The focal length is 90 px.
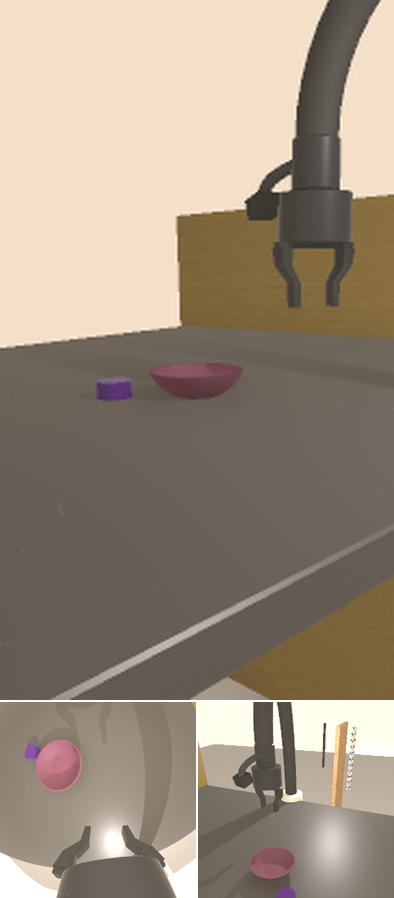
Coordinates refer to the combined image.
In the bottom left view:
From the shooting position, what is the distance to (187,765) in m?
0.156

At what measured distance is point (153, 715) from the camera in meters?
0.124

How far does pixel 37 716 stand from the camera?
130 millimetres

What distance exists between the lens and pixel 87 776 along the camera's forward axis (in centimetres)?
18.2

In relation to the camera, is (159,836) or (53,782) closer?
(53,782)

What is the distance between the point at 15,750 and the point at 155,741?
1.233 ft

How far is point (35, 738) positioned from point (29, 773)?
0.300ft

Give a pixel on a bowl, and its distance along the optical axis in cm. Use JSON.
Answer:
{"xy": [59, 765], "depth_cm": 17.2}

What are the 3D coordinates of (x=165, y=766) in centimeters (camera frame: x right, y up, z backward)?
(16.1, 8.0, -16.6)

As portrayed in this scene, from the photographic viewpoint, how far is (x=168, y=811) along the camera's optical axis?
20.2cm

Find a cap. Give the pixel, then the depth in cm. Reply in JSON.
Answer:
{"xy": [32, 751], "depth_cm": 14.7}

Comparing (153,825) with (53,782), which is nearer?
(53,782)

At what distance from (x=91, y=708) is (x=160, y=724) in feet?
0.565

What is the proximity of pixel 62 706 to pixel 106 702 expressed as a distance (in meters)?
0.108

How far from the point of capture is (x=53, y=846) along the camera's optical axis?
0.833ft

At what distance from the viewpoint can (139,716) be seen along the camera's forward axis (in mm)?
130

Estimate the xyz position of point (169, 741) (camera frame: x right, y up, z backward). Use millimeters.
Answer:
(180, 147, -143)

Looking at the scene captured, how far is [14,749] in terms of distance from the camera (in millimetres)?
158
